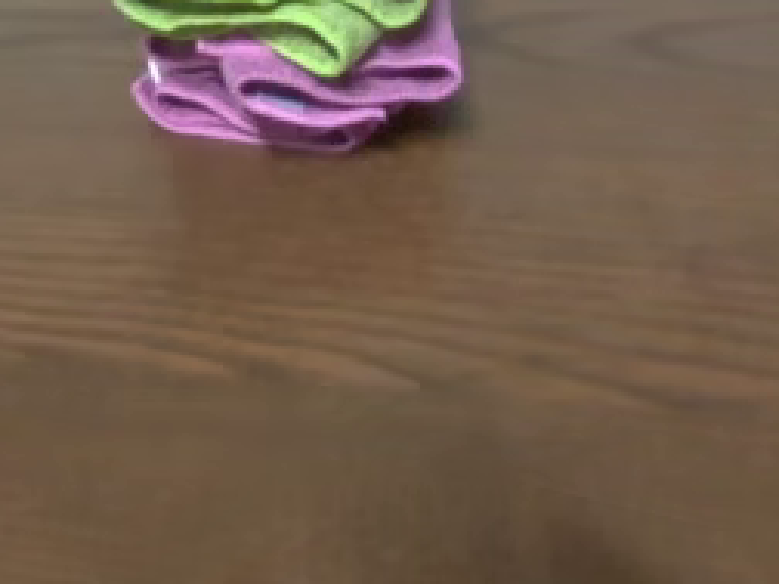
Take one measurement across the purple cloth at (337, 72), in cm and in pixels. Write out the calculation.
Physical size ≈ 13.7 cm
Edges: (153, 118), (456, 43)
Size in pixels = √((456 − 153)² + (118 − 43)²) = 312 px
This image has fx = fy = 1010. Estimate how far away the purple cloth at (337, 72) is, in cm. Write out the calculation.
Depth = focal length × physical size / size in pixels = 1010 × 13.7 / 312 = 44.3 cm
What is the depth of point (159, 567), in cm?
27.9
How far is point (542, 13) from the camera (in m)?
0.533
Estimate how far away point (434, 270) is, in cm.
37.3
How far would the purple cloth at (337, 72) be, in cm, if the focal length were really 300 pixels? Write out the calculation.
Depth = focal length × physical size / size in pixels = 300 × 13.7 / 312 = 13.2 cm
